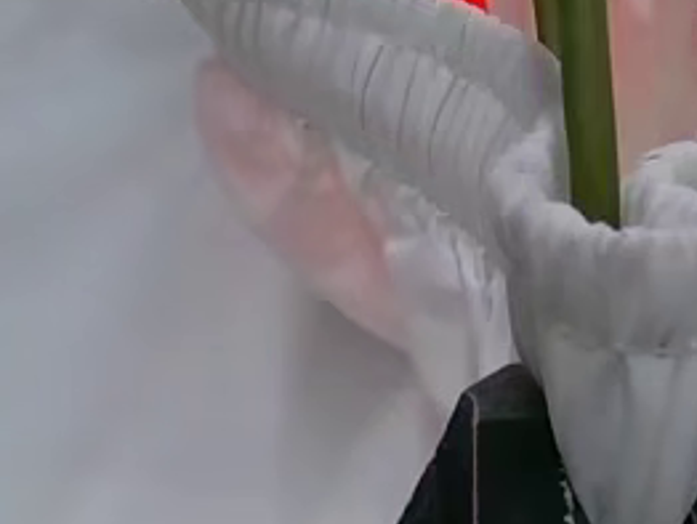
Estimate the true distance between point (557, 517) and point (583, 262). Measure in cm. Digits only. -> 1.6
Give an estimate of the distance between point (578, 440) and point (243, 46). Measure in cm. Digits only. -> 4.7
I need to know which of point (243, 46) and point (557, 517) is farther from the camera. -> point (243, 46)
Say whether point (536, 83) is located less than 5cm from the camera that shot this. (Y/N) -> N
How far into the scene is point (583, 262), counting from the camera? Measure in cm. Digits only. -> 6.6
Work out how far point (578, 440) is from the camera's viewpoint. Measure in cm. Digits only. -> 6.7
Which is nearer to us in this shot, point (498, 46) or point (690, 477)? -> point (690, 477)
